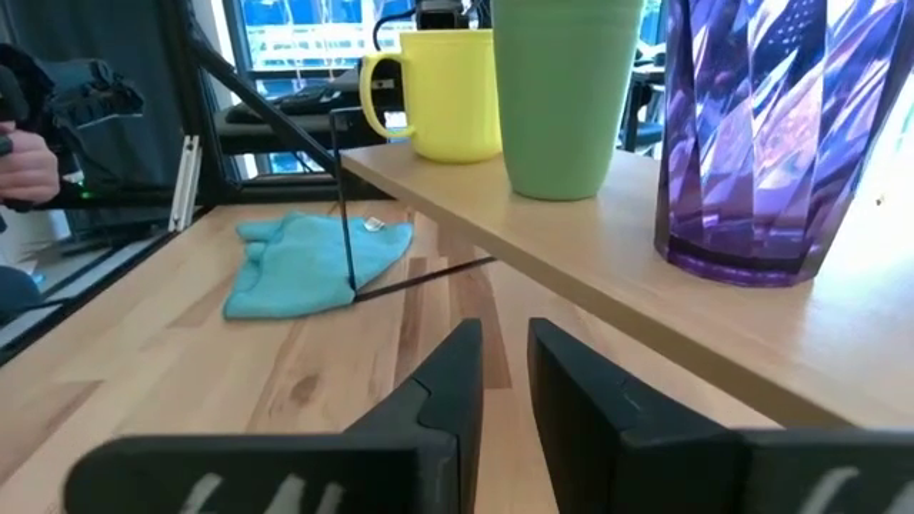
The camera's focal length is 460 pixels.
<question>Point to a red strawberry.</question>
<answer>Not in the image.</answer>
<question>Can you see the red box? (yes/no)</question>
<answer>No.</answer>
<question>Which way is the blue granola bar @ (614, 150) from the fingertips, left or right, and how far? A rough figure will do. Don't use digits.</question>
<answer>No blue granola bar visible.</answer>
